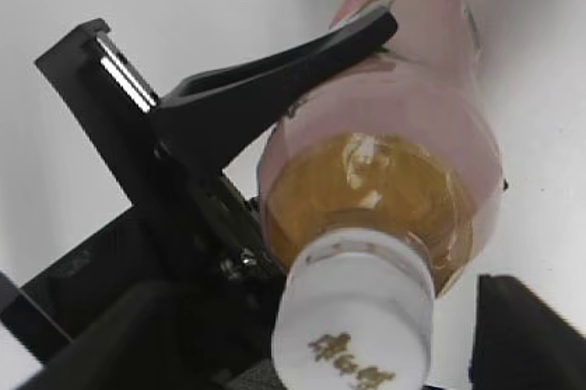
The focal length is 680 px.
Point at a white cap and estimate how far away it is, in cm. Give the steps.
Position in the image: (351, 337)
Opposite edges: (277, 318), (429, 329)
Span in the image = √((429 - 277)² + (329 - 318)²) = 152 px
Physical span ≈ 3.1 cm
Depth = focal length × physical span / span in the image = 680 × 3.1 / 152 = 13.9 cm
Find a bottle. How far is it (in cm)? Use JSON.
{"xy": [379, 172], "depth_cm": 17.3}
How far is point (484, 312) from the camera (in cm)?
11.0
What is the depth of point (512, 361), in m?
0.098
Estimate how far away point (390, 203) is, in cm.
17.0
